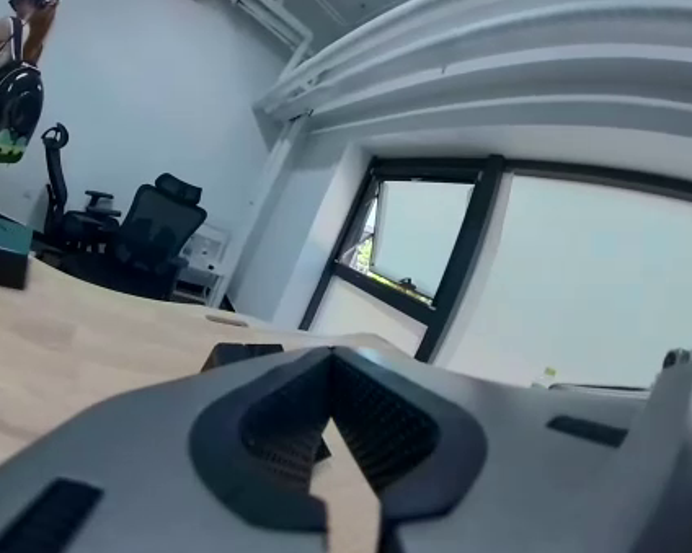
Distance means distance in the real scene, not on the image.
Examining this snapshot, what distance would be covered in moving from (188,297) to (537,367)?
7.946ft

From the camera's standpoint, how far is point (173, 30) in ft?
3.797

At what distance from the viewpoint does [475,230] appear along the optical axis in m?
1.105

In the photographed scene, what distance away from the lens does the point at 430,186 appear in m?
1.528

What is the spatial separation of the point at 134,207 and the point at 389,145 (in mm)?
1726

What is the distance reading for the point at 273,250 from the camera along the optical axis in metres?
1.894

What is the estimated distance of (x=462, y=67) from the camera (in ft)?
2.746

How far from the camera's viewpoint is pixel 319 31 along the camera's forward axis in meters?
1.691

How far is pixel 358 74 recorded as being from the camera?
3.596ft

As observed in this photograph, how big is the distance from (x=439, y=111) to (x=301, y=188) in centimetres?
117.4

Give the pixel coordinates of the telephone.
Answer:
(239, 356)

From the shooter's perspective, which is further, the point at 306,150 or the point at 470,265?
the point at 306,150

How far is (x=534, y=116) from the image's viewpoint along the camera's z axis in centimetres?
74.3

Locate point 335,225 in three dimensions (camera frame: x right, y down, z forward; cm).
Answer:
(-7.3, -35.3, 169.7)

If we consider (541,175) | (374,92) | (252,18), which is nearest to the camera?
(541,175)

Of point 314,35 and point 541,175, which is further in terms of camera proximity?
point 314,35

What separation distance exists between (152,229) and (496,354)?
2.006 metres

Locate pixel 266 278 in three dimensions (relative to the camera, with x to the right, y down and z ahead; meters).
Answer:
(-0.602, 0.023, 1.836)
